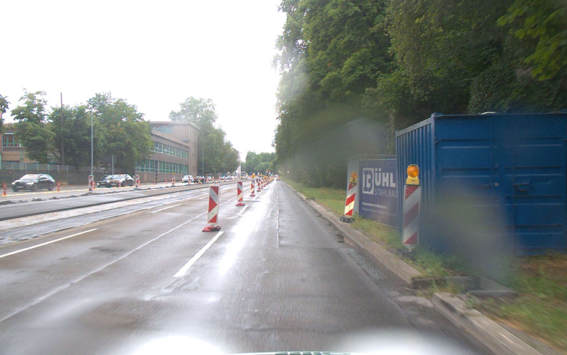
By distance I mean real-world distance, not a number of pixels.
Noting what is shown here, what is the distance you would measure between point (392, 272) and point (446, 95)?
1186 centimetres

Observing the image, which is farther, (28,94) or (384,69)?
(28,94)

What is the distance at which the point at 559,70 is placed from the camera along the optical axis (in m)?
9.97

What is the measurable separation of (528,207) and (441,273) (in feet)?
8.00

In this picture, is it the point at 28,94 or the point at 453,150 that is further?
the point at 28,94

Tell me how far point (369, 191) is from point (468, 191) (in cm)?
667

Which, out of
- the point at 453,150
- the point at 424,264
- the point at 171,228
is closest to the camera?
the point at 424,264

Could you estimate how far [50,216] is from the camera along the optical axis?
676 inches

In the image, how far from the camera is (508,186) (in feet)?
27.0

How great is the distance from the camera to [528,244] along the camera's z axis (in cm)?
822

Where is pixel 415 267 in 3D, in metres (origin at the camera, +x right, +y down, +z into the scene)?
(2.05, 1.43, 7.69)

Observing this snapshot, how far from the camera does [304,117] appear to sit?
56193 mm

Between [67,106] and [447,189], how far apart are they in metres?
63.9

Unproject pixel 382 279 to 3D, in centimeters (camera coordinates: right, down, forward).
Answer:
(145, 153, 730)

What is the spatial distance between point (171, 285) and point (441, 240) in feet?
14.9

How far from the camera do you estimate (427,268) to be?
7246mm

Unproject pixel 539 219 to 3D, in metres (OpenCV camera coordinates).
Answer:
(4.34, 0.74, 8.23)

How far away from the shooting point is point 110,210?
64.7ft

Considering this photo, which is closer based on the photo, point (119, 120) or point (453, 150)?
point (453, 150)

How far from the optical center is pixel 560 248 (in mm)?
8204

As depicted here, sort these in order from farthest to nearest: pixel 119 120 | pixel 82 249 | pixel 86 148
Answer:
pixel 119 120
pixel 86 148
pixel 82 249

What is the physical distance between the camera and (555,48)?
30.6 feet

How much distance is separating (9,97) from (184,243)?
3720 centimetres
